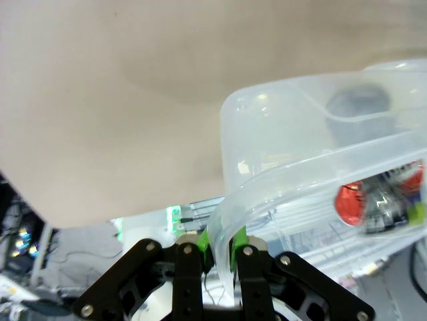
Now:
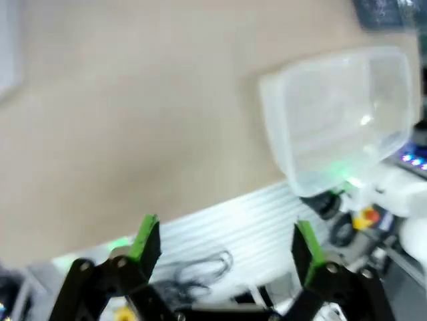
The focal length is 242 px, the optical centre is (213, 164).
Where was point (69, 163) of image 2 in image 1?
[144, 134]
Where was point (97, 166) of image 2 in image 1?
[177, 139]
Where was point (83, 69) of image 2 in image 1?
[170, 27]
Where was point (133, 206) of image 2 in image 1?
[210, 177]
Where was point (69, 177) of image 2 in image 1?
[142, 148]
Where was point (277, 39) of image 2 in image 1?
[389, 30]
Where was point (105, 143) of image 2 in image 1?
[191, 115]
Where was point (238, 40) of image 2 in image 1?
[354, 23]
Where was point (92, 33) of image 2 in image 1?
out of view
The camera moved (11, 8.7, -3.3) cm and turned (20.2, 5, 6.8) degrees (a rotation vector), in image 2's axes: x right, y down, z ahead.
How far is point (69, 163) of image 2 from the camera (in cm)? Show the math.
Match in image 1: (144, 134)
Lens distortion: too large to triangulate
Depth ≈ 34.7 cm
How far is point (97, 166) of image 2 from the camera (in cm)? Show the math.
Match in image 1: (177, 139)
Lens distortion: too large to triangulate
Depth ≈ 36.1 cm
